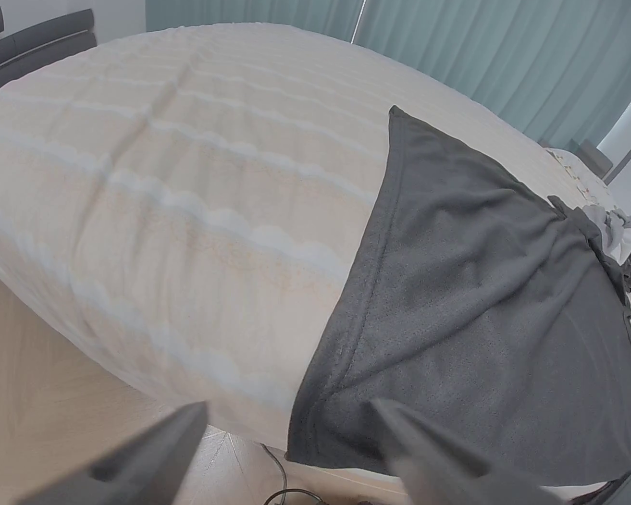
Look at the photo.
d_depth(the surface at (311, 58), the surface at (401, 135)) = 20.0cm
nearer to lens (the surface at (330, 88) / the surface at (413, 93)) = The surface at (330, 88)
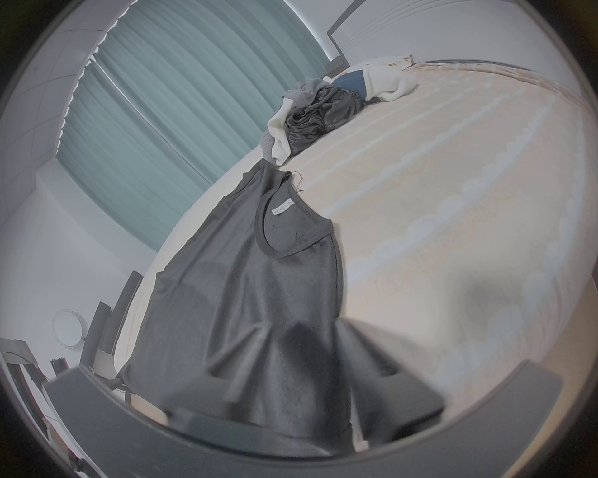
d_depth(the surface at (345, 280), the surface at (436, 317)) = 4.5cm
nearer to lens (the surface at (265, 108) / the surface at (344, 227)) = The surface at (344, 227)
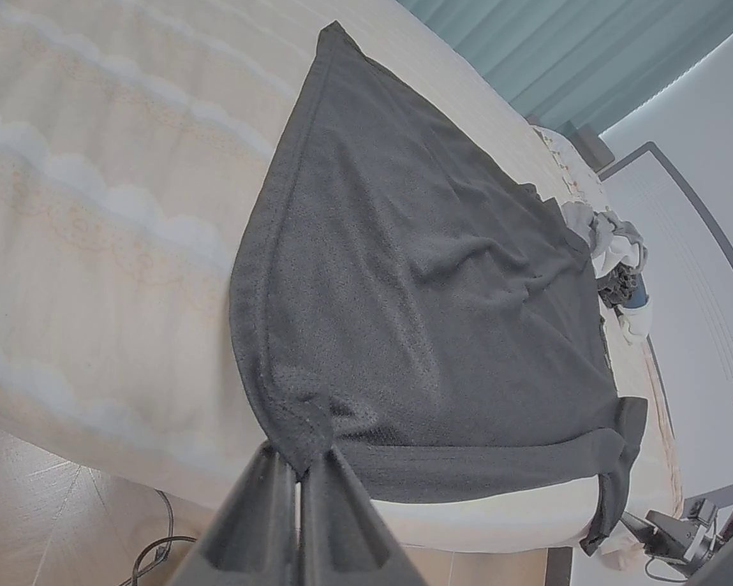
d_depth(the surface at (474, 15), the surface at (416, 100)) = 85.5cm
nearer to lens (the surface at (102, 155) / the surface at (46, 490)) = The surface at (102, 155)
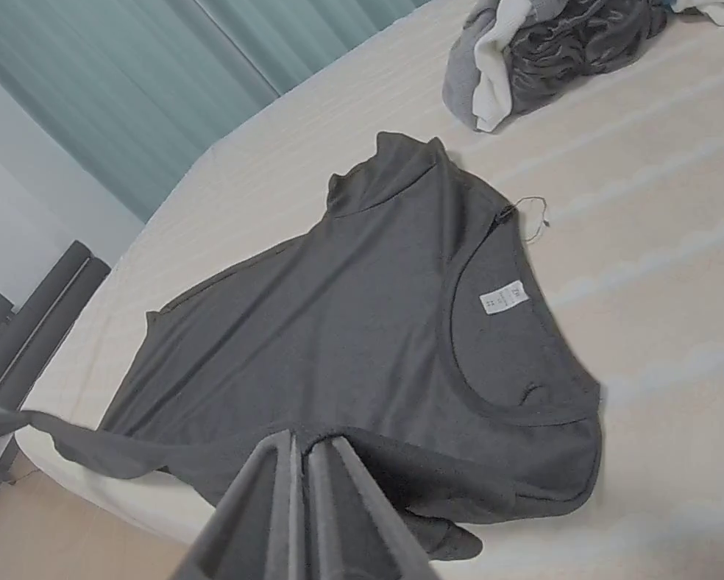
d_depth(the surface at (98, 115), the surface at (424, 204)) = 140.3cm
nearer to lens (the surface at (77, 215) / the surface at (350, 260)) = The surface at (350, 260)
